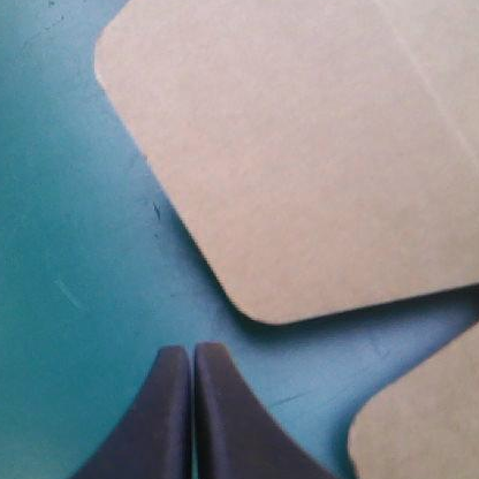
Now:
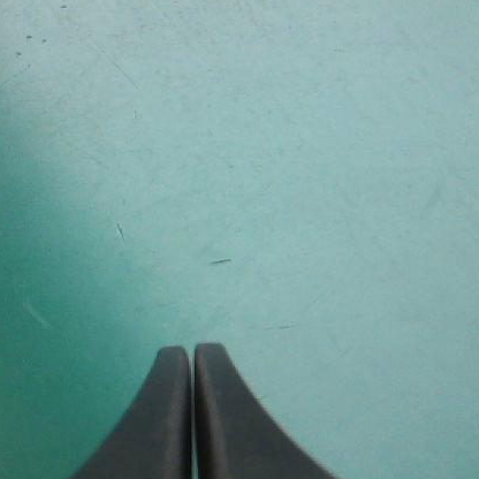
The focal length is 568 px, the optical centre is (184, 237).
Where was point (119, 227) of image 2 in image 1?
[155, 206]
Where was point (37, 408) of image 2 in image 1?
[68, 389]
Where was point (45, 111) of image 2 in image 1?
[80, 71]
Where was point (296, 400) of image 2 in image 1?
[328, 399]
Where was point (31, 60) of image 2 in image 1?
[65, 11]
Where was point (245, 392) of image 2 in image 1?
on the gripper
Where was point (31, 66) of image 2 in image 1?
[65, 18]
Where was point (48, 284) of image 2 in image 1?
[81, 263]
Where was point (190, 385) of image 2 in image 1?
on the gripper
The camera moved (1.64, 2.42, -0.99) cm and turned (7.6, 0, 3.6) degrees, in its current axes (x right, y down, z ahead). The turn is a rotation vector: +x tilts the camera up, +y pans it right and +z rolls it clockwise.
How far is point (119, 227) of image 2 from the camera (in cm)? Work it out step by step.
In image 1: (155, 206)
Lens distortion: small
With the camera's turn undone = (155, 206) rotated by (-7.6, 0, -3.6) degrees = (155, 283)
Parallax in y = 283 - 227 = 56 px
Pixels from centre = 283 - 237 = 46 px
Depth = (focal length × move down - pixels from centre × move ahead) / parallax = (568 × 2.42 - 46 × (-0.99)) / 56 = (1374.56 - (-45.54)) / 56 = 1420.1 / 56 = 25.4 cm
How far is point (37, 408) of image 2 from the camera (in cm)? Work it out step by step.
In image 1: (68, 389)
Lens distortion: small
With the camera's turn undone = (68, 389) rotated by (-7.6, 0, -3.6) degrees = (75, 481)
Parallax in y = 481 - 408 = 73 px
Pixels from centre = 481 - 237 = 244 px
Depth = (focal length × move down - pixels from centre × move ahead) / parallax = (568 × 2.42 - 244 × (-0.99)) / 73 = (1374.56 - (-241.56)) / 73 = 1616.12 / 73 = 22.1 cm
